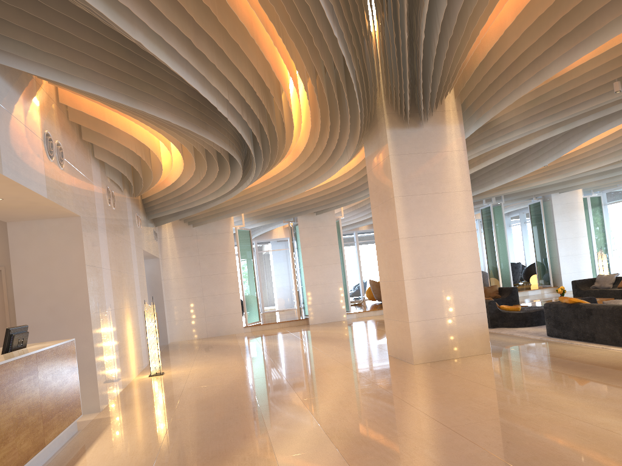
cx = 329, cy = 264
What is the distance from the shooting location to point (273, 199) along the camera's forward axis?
1392 cm

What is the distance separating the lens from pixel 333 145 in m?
9.53

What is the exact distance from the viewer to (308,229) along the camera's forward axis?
17.5 meters

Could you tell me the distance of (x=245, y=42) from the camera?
5680 mm

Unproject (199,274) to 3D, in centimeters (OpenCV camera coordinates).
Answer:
(-410, 33, 1699)

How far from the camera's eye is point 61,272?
23.2 ft

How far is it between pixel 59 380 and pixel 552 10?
6.35 metres

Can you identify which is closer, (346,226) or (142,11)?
(142,11)

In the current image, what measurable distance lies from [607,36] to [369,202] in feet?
40.5

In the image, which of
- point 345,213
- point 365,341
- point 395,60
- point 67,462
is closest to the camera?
point 67,462

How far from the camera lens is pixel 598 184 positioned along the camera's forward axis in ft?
58.8

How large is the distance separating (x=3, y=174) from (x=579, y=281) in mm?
14142

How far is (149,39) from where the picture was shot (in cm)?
459

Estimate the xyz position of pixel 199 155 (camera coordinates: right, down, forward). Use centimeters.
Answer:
(-269, -226, 1115)

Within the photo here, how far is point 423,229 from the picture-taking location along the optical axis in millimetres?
8064

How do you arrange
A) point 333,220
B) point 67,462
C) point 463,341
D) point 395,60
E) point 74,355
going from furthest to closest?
point 333,220 > point 463,341 > point 395,60 > point 74,355 > point 67,462

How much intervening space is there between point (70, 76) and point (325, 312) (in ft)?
42.6

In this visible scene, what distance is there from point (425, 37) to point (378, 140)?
2178mm

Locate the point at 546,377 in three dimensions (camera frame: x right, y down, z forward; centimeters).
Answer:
(248, 130, 616)

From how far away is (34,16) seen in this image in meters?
4.55

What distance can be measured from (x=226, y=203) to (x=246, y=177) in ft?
13.7

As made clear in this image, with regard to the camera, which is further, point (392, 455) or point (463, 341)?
point (463, 341)

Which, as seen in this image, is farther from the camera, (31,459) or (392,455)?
(31,459)
